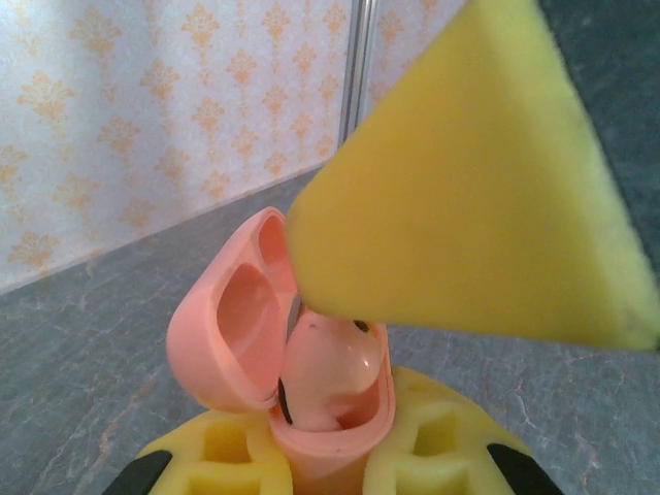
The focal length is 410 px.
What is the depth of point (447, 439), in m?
0.069
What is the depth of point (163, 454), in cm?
6.2
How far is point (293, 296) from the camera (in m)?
0.087
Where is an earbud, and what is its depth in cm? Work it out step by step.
Pixel: (333, 356)
Edge pixels: (282, 364), (371, 384)
Size in the image = √((371 − 282)² + (384 − 364)²) = 91 px
Real size ≈ 1.5 cm
Distance = focal length × real size ÷ size in the image = 410 × 1.5 ÷ 91 = 6.8 cm
